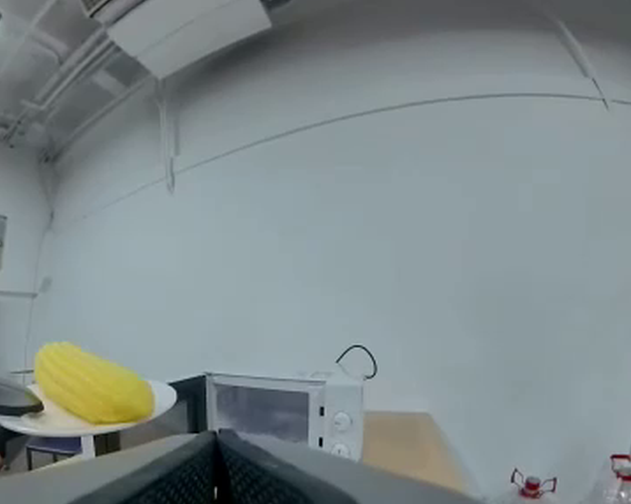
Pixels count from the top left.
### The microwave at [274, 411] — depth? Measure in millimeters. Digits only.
606

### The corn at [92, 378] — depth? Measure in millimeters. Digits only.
136

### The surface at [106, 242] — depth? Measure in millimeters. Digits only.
1541

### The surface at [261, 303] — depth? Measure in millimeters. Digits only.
1205

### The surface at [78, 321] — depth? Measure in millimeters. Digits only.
1445

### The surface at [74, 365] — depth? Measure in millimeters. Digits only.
141

